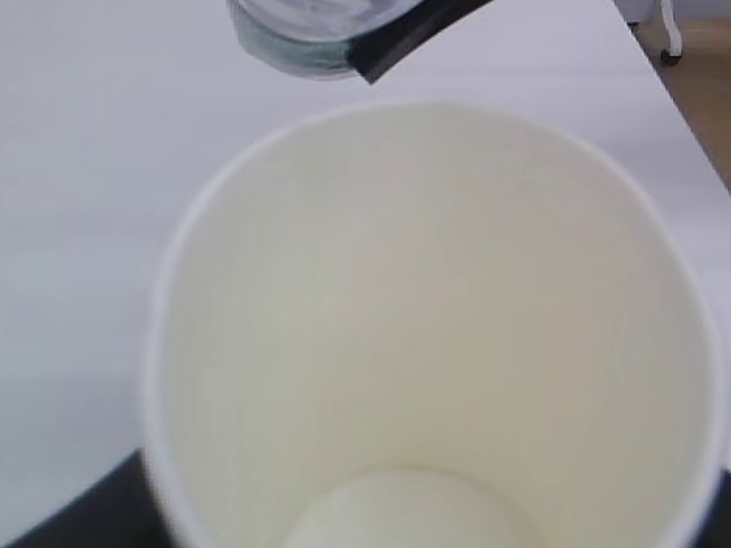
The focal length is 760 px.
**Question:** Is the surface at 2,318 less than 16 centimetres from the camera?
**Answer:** no

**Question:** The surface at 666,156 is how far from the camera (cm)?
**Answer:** 34.7 centimetres

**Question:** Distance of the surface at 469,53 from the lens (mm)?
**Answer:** 418 millimetres

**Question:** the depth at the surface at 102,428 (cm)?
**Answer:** 24.7 centimetres

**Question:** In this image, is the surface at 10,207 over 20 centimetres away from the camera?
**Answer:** yes

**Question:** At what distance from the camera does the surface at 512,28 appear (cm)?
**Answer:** 43.7 centimetres

